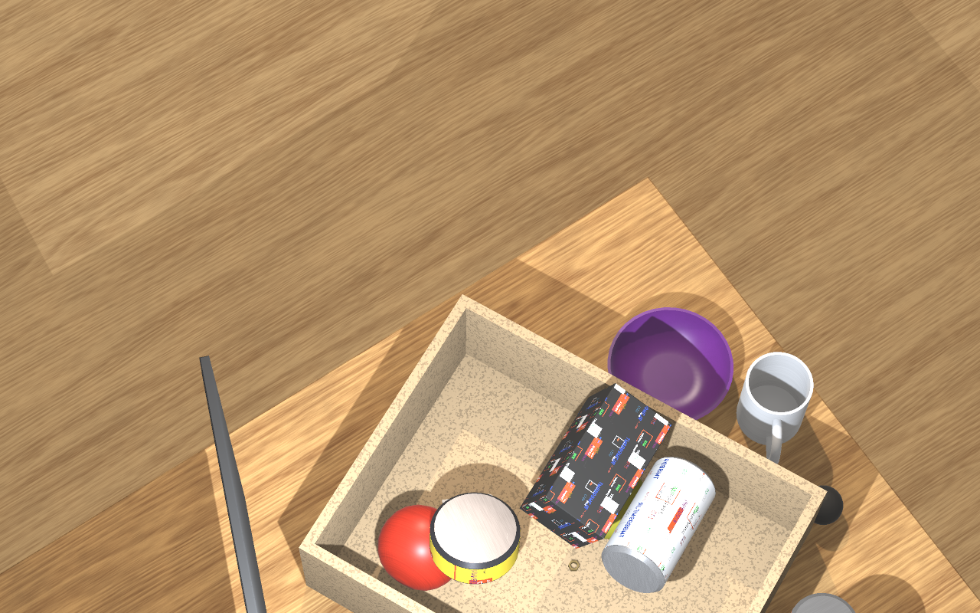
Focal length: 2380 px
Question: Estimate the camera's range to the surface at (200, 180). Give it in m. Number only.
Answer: 3.51

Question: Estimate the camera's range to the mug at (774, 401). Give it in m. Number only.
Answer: 2.41

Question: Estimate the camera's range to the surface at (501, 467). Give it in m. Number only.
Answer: 2.37

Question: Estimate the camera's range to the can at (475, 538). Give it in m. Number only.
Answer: 2.22

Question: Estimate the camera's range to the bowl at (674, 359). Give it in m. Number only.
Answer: 2.42

